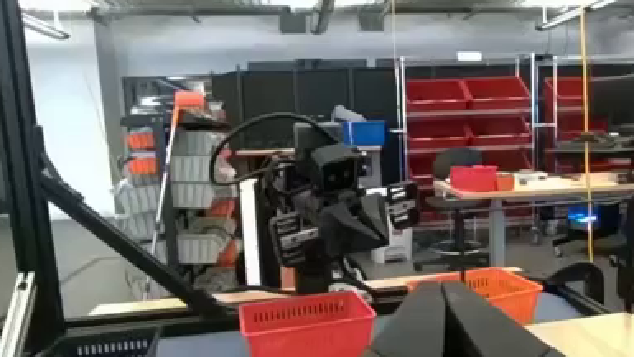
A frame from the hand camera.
- lens-to-surface at x=336, y=237 distance: 1.9 feet
- the surface at x=455, y=106 depth estimate: 13.6 feet
- lens-to-surface at x=155, y=219 distance: 8.9 feet
- the surface at x=564, y=290/the surface at x=366, y=7 farther from lens: the surface at x=366, y=7
- the surface at x=129, y=130 camera depth: 9.0 feet
- camera range to the surface at x=425, y=63: 14.9 feet
- point-to-point distance the surface at x=455, y=106–the surface at x=564, y=290: 11.7 feet
- point-to-point distance the surface at x=129, y=130–the surface at x=155, y=219: 1.5 feet
